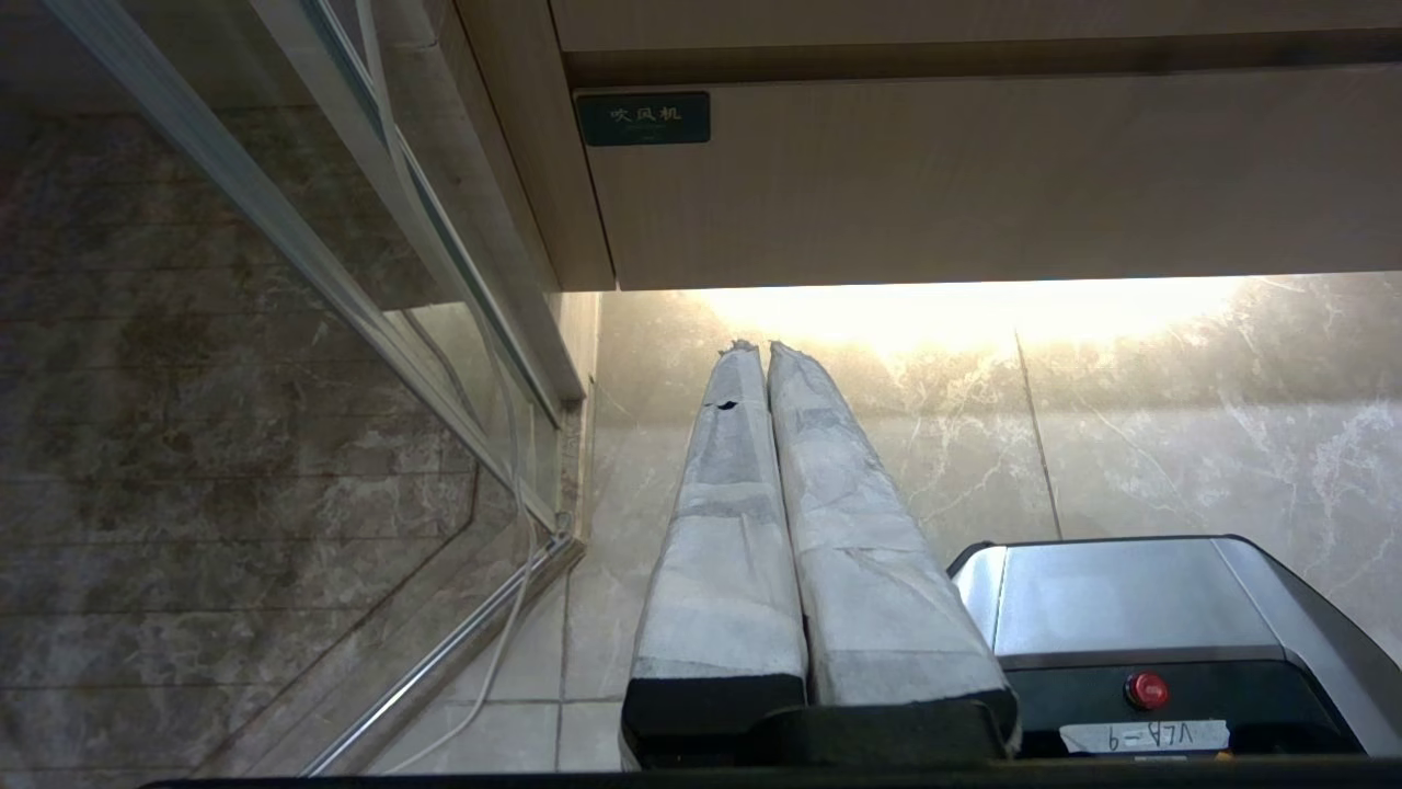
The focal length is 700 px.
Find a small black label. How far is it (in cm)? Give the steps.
Location: (625, 118)
Endpoints: (579, 121), (708, 117)
Apparent size = √((708 − 579)² + (121 − 117)²) = 129 px
True size ≈ 9.3 cm
Depth = focal length × true size ÷ apparent size = 700 × 9.3 ÷ 129 = 50.5 cm
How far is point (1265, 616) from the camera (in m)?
0.521
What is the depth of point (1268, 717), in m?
0.491
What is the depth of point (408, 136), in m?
0.414
